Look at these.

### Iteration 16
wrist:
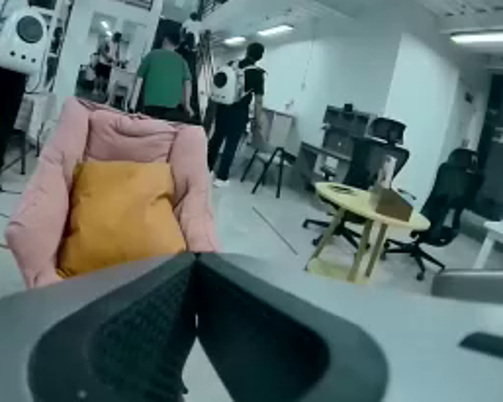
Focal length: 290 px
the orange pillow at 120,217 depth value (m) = 0.85

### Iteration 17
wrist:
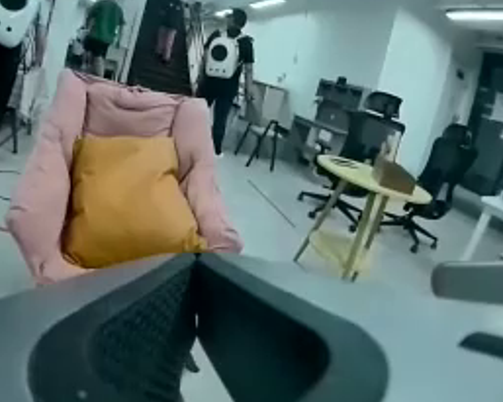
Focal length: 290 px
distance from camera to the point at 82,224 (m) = 0.71
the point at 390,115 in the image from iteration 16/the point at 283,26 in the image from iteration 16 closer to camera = point at 390,115 in the image from iteration 16
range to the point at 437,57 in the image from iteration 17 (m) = 3.79
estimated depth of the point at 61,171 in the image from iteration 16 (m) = 0.90
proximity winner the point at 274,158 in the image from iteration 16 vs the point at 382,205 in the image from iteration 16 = point at 382,205 in the image from iteration 16
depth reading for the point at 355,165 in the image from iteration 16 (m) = 2.52
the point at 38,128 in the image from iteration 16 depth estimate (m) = 1.89
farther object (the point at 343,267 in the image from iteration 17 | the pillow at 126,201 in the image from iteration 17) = point at 343,267 in the image from iteration 17
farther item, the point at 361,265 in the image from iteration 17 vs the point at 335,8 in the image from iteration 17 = point at 335,8 in the image from iteration 17
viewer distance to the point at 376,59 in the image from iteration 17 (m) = 3.43
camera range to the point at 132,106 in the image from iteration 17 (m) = 1.04
